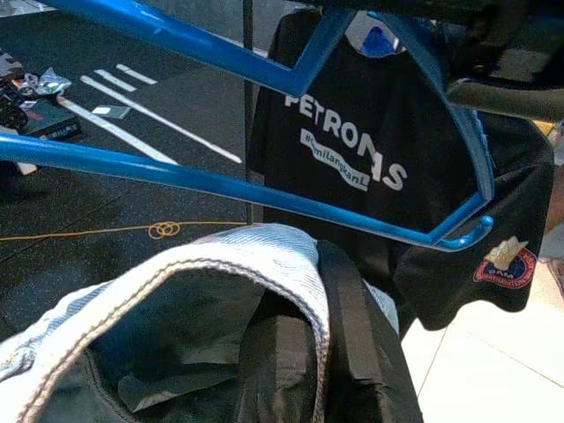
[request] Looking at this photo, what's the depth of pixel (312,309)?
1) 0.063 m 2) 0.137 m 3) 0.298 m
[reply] 1
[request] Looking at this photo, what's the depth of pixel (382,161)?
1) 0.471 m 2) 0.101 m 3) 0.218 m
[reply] 1
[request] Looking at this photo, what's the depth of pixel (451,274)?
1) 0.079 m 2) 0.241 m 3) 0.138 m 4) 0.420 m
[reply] 4
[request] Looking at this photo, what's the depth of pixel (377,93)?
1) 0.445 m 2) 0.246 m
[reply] 1
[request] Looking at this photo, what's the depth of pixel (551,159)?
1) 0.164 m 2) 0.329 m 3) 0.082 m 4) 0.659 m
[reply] 2
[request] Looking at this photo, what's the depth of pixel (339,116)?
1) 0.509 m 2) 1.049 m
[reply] 1
